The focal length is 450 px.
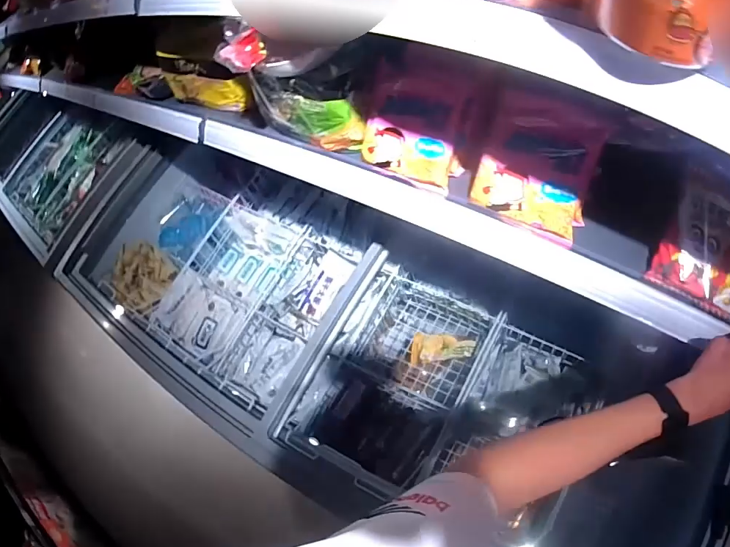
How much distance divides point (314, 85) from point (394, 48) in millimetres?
113

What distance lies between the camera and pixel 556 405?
0.946 m

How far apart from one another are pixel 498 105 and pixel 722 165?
312mm

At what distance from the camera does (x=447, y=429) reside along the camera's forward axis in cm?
92.1

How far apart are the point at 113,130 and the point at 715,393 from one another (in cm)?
233.5

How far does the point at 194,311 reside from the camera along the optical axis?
1.256 metres

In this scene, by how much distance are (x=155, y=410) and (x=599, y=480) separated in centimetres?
159.8

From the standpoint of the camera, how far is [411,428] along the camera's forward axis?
1.009 metres

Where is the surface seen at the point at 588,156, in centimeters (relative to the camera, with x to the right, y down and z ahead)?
(26.0, -14.5, 47.9)

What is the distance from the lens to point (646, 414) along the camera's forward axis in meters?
0.370

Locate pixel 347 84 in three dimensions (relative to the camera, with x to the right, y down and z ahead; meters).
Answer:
(-0.032, -0.244, 0.551)

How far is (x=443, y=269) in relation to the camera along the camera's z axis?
111.2 cm

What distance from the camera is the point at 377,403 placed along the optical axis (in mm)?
1080

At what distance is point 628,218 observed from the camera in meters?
0.498

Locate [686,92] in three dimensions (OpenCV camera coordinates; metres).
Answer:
(0.244, -0.154, 0.271)

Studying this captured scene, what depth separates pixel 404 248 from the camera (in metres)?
1.134
